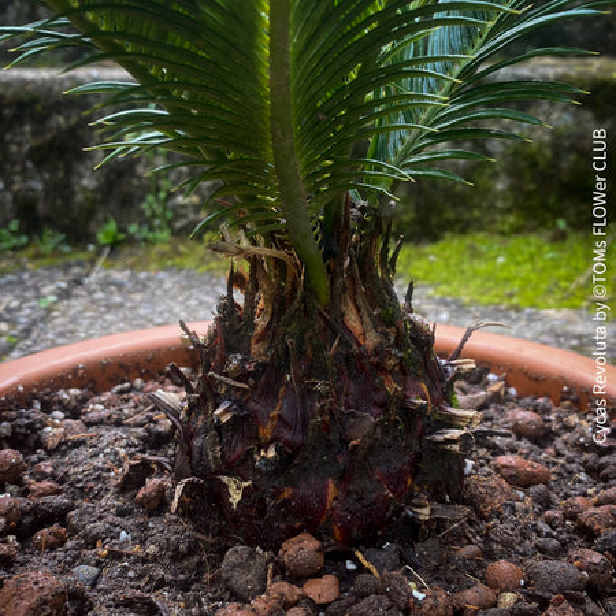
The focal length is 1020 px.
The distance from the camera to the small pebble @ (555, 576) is 13.4 inches.
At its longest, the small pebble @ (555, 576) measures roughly 0.7 inches.
